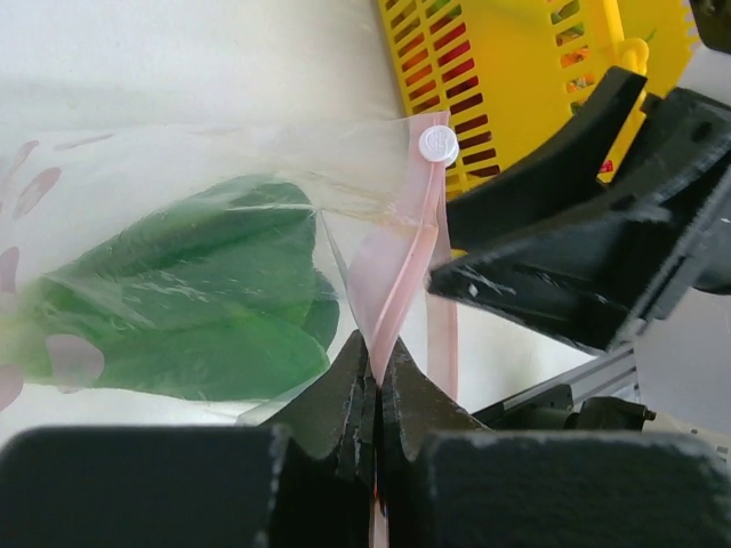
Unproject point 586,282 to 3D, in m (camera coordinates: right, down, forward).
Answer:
(0.091, 0.004, 0.204)

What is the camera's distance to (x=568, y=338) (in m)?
0.215

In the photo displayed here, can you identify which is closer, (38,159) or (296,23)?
(38,159)

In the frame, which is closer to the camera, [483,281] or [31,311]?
[483,281]

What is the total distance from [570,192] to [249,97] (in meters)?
0.290

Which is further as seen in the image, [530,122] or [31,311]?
[530,122]

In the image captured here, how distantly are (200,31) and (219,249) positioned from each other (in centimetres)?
21.9

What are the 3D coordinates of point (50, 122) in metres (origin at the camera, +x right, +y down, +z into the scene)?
(-0.208, -0.099, 0.333)

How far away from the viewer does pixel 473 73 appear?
0.411m

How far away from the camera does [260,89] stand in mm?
428

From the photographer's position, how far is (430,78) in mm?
451

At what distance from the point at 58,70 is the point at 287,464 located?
1.291ft

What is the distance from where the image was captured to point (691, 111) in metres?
0.179

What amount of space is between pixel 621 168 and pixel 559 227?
0.039 meters

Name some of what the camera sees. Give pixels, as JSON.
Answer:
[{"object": "zipper", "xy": [402, 268]}]

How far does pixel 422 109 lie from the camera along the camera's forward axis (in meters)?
0.485

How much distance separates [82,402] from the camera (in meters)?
0.316

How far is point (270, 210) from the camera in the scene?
28.6cm
